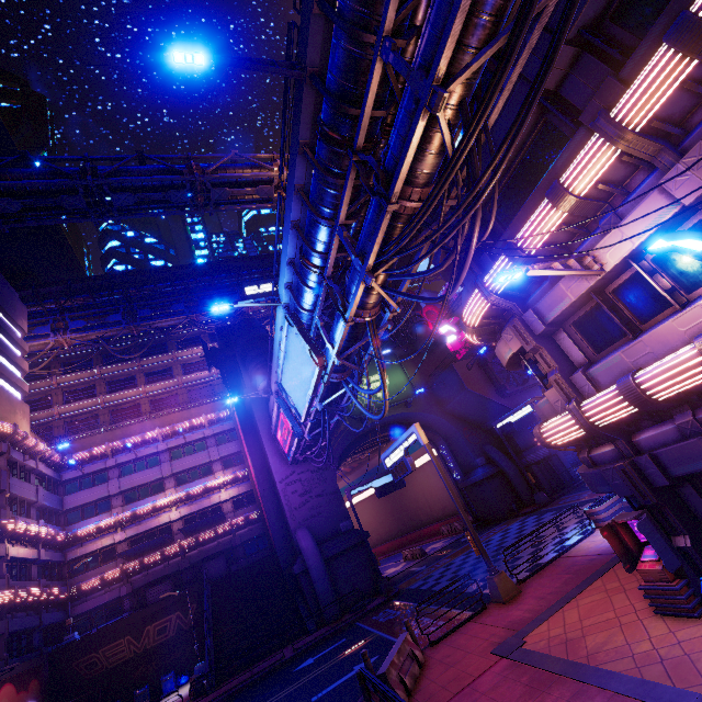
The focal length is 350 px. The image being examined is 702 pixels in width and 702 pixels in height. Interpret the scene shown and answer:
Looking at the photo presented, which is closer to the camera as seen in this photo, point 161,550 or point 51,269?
point 161,550

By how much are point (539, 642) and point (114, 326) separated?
55.3 metres

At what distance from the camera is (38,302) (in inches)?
1802

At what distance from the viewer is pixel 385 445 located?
1563 inches

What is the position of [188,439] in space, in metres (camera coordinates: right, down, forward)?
(-18.97, 10.28, 40.88)

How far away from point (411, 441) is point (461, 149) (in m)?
12.8

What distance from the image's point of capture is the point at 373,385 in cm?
3444

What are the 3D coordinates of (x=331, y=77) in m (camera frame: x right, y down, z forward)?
(-0.49, -7.05, 9.04)

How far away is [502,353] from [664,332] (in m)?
4.81

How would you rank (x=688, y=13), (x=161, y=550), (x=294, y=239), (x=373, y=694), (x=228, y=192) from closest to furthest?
1. (x=688, y=13)
2. (x=373, y=694)
3. (x=294, y=239)
4. (x=228, y=192)
5. (x=161, y=550)

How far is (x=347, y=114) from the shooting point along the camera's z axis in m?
9.41

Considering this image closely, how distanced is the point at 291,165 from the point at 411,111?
5.65 m

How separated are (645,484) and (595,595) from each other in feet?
13.7

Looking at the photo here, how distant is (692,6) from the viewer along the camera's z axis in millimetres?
6012

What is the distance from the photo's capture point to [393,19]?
7484 mm

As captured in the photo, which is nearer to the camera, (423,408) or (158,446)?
(423,408)

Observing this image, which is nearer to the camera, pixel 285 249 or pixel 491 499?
pixel 285 249

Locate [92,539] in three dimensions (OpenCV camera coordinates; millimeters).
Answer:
(-25298, 18423, 34375)

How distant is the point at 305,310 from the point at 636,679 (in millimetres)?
14371

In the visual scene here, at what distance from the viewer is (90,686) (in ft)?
85.3

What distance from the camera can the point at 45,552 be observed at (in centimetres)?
2989

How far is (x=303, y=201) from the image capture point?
12312 mm

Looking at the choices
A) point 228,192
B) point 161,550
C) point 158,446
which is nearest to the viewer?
point 228,192
